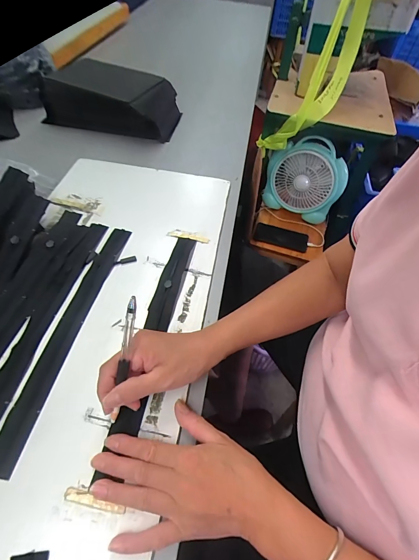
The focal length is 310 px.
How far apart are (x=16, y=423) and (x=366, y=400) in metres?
0.35

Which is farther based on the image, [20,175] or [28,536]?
[20,175]

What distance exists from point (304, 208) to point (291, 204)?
4.6 cm

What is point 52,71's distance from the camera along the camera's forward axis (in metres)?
0.74

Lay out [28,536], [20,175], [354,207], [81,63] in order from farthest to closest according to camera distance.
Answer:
[354,207]
[81,63]
[20,175]
[28,536]

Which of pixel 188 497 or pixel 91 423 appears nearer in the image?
pixel 188 497

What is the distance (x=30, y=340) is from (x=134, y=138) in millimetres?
518

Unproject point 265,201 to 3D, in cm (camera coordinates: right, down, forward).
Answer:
(19.3, -26.7, 105.6)

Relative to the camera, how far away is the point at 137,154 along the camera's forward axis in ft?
2.55

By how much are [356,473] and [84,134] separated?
787mm

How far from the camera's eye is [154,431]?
0.34 metres

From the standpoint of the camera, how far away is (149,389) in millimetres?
305

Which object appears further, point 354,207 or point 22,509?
point 354,207

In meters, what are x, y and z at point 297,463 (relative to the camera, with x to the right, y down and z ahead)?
(0.128, 0.266, 0.448)

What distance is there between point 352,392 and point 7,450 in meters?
0.34

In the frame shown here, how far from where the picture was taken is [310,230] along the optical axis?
0.99 meters

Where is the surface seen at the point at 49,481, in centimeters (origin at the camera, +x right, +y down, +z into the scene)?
(-15.5, 19.5, 29.9)

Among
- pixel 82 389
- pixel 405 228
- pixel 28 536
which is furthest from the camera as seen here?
pixel 82 389

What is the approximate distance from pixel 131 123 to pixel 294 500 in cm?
70.5

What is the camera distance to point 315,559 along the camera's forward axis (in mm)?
256

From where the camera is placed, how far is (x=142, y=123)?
2.176 feet

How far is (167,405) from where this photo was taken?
13.84 inches

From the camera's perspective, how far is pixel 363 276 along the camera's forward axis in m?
0.27
